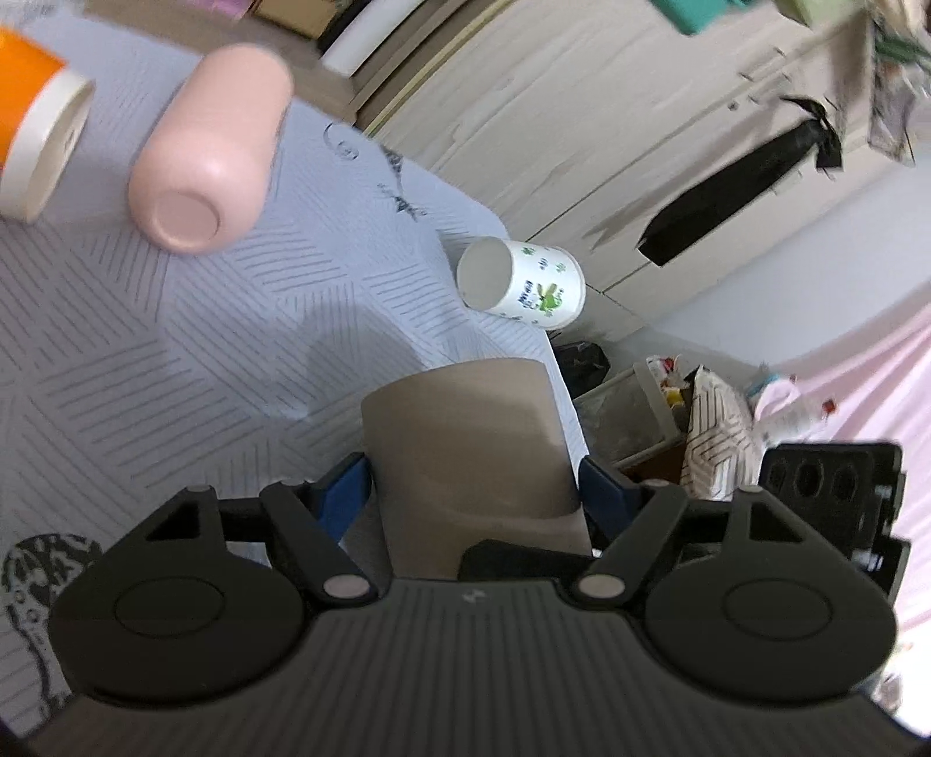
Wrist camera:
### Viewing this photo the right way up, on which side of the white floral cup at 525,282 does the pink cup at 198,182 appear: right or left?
Left

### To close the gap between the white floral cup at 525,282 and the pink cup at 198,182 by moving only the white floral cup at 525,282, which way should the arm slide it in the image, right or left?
Left

